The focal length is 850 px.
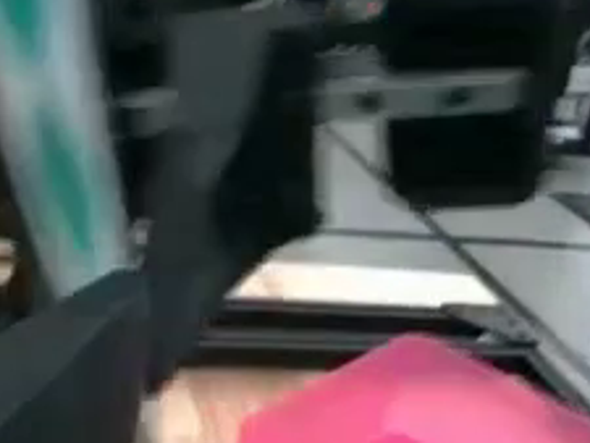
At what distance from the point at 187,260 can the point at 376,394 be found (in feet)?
1.395

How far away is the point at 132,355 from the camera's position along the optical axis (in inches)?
4.08

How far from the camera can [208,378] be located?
59.5cm

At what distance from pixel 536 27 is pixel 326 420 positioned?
37.0 centimetres

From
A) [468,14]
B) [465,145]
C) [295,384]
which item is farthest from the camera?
[295,384]

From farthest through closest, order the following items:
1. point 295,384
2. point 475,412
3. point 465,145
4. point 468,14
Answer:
point 295,384 → point 475,412 → point 465,145 → point 468,14

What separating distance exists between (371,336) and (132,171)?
505 mm

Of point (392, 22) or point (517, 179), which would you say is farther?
point (517, 179)

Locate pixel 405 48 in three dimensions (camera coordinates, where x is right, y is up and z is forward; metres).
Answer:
(0.025, 0.039, 0.189)

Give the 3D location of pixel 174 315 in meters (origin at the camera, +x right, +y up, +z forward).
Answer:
(-0.020, -0.016, 0.145)

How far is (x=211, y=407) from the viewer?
0.564 m

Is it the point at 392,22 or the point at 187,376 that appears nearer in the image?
the point at 392,22

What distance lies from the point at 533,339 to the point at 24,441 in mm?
661

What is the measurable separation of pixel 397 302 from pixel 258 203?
582 millimetres

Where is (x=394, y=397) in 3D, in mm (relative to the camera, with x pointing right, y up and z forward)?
(66, -115, 571)

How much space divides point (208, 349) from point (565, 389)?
266 mm

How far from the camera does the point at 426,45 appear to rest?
18.7 cm

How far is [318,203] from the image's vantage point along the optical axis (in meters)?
0.197

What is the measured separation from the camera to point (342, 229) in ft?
10.656

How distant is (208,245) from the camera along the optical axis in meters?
0.157

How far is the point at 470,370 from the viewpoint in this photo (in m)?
0.546

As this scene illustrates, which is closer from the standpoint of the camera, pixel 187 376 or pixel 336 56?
pixel 336 56

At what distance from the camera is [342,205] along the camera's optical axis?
11.448 ft
